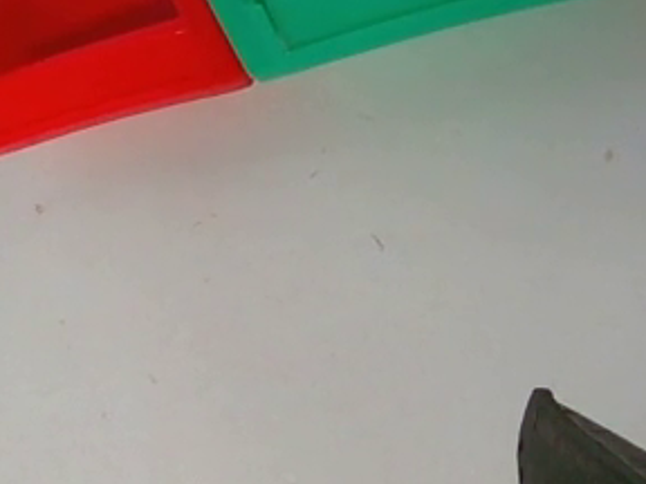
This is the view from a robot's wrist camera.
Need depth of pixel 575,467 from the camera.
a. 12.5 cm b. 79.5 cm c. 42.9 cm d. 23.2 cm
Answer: a.
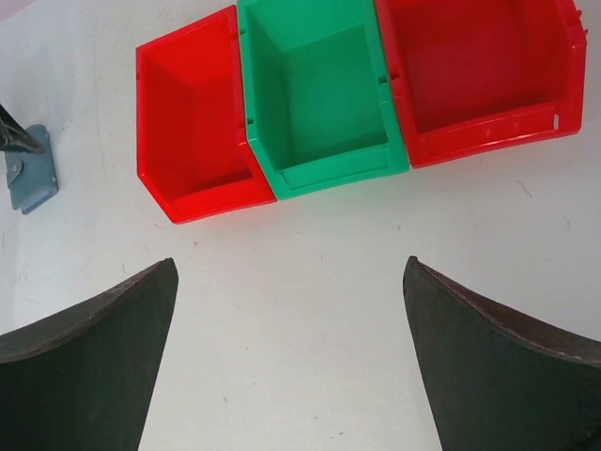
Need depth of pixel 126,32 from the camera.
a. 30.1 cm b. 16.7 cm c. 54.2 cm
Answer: c.
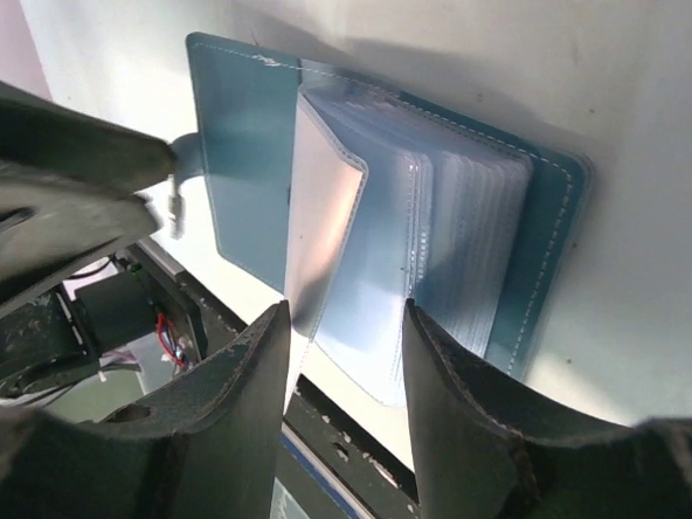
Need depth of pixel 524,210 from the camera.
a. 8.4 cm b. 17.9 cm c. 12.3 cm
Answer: c.
